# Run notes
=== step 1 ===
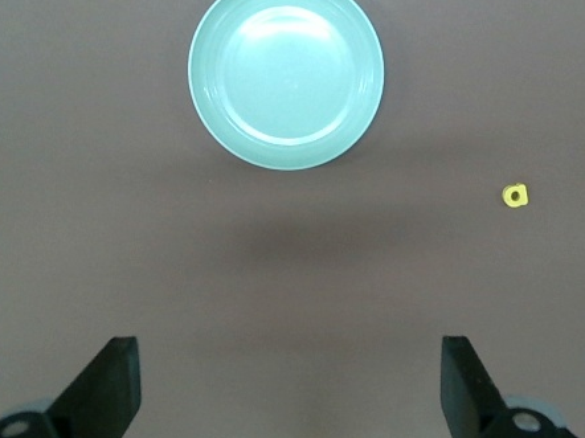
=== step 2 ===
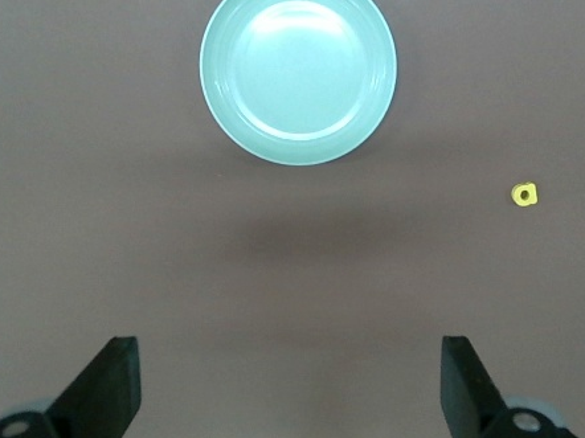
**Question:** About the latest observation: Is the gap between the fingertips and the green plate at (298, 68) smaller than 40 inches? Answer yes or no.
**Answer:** yes

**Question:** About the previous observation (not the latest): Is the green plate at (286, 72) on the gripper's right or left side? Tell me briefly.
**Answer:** It's left for the green plate at (286, 72).

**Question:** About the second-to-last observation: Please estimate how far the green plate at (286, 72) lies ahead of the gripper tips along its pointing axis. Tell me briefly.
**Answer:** The green plate at (286, 72): 14.9 inches.

